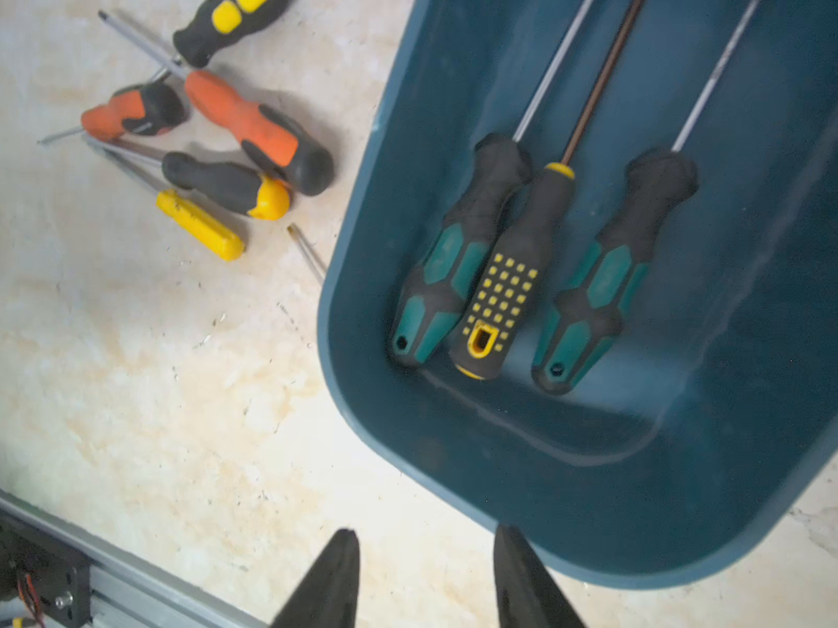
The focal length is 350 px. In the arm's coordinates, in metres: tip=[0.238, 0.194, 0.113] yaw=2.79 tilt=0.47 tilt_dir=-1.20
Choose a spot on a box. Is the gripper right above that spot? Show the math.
Box: pixel (748, 326)
Where the gripper would land: (486, 414)
Gap right in the picture ≈ 0.102 m
Gap up in the picture ≈ 0.049 m
Picture right, in the arm's axes = (cos(yaw), sin(yaw)) = (cos(2.79), sin(2.79)) = (-0.939, 0.344)
Picture up, in the arm's axes = (-sin(yaw), cos(yaw)) = (-0.344, -0.939)
Move = gap right * picture right + gap up * picture up = 0.102 * (-0.939, 0.344) + 0.049 * (-0.344, -0.939) = (-0.113, -0.011) m
New position = tip + move = (0.238, 0.194) + (-0.113, -0.011) = (0.125, 0.183) m
Distance to move = sqrt((-0.113)^2 + (-0.011)^2) = 0.114 m
Lined up (within 0.02 m)? 0.114 >= 0.02, so no
